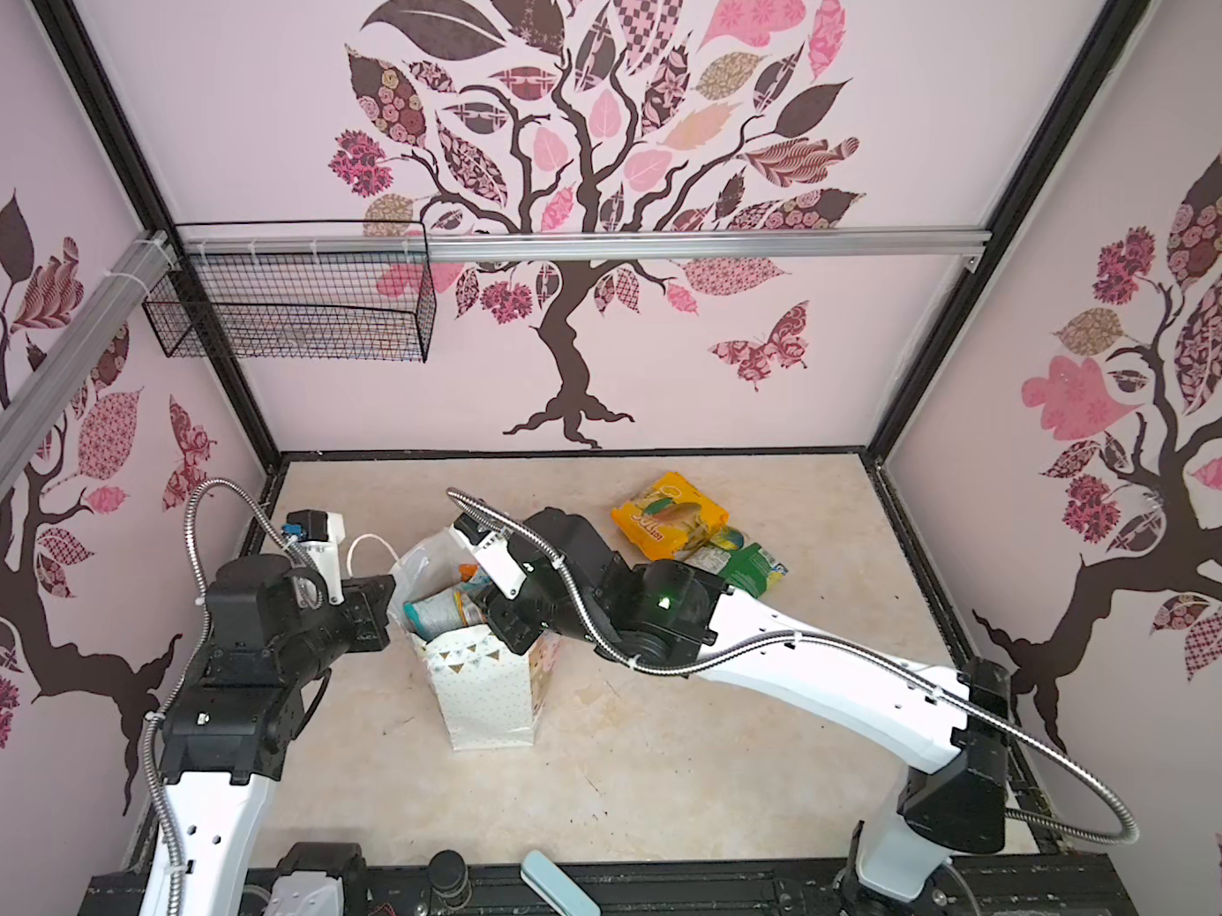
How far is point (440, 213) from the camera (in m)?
0.921
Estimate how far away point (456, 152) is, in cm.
85.3
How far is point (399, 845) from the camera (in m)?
0.801
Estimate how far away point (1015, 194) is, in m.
0.882
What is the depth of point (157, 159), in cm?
85.0
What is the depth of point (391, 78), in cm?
78.6
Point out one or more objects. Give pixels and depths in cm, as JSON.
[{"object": "black wire basket", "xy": [364, 289], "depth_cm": 96.4}, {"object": "black knob on base", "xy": [447, 870], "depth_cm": 68.7}]
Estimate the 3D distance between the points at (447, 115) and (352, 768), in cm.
86.4
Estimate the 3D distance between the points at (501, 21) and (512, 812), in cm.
96.0
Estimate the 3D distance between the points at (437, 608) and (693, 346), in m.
0.651
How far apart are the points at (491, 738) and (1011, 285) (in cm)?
100.1
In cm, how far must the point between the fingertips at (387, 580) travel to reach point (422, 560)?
9.3
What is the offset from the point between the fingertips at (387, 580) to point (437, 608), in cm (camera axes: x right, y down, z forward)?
4.1, 4.3, 7.9
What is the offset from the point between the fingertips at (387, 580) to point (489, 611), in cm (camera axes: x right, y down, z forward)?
12.4, 1.6, -11.9
